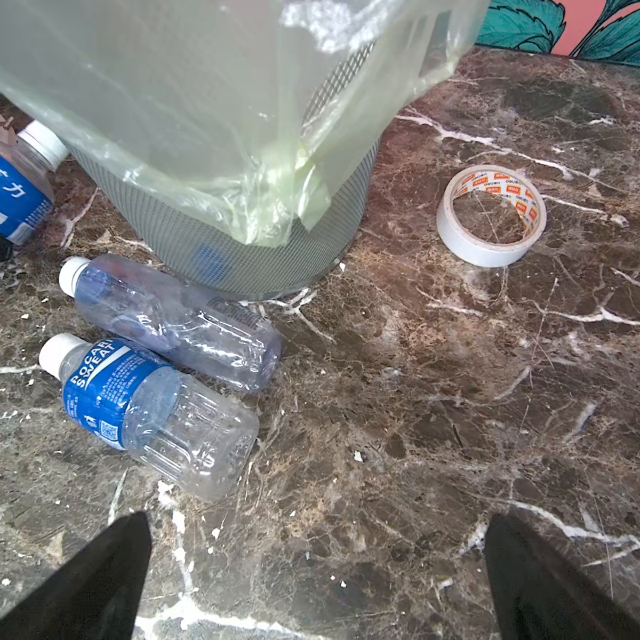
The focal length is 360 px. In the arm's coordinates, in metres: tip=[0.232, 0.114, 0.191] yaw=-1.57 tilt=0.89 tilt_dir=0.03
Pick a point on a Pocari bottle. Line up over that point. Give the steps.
Pocari bottle: at (143, 405)
Going straight down, the gripper lands at: (319, 514)
Offset right in the picture ≈ -0.110 m
Offset up in the picture ≈ 0.061 m
Picture right, in the arm's axes = (cos(yaw), sin(yaw)) = (cos(-1.57), sin(-1.57)) = (0.001, -1.000)
Picture up, in the arm's axes = (-sin(yaw), cos(yaw)) = (1.000, 0.001)
Move = offset right * picture right + offset up * picture up = -0.110 * (0.001, -1.000) + 0.061 * (1.000, 0.001) = (0.061, 0.110) m
Goal = tip + move = (0.232, 0.114) + (0.061, 0.110) = (0.293, 0.224) m
Distance to move = sqrt(0.061^2 + 0.110^2) = 0.126 m
Lined up to begin with (within 0.02 m)? 0.126 >= 0.02, so no
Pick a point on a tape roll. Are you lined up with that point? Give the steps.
Tape roll: at (491, 178)
Going straight down, the gripper lands at: (319, 514)
Offset right in the picture ≈ 0.171 m
Offset up in the picture ≈ 0.275 m
Picture right, in the arm's axes = (cos(yaw), sin(yaw)) = (cos(-1.57), sin(-1.57)) = (0.001, -1.000)
Picture up, in the arm's axes = (-sin(yaw), cos(yaw)) = (1.000, 0.001)
Move = offset right * picture right + offset up * picture up = 0.171 * (0.001, -1.000) + 0.275 * (1.000, 0.001) = (0.275, -0.171) m
Goal = tip + move = (0.232, 0.114) + (0.275, -0.171) = (0.507, -0.057) m
Distance to move = sqrt(0.275^2 + (-0.171)^2) = 0.324 m
Lined up (within 0.02 m)? 0.324 >= 0.02, so no
